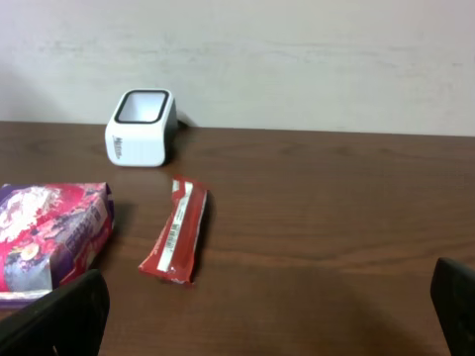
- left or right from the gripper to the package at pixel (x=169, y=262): left
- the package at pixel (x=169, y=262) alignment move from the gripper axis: 85 mm to the left and 120 mm down
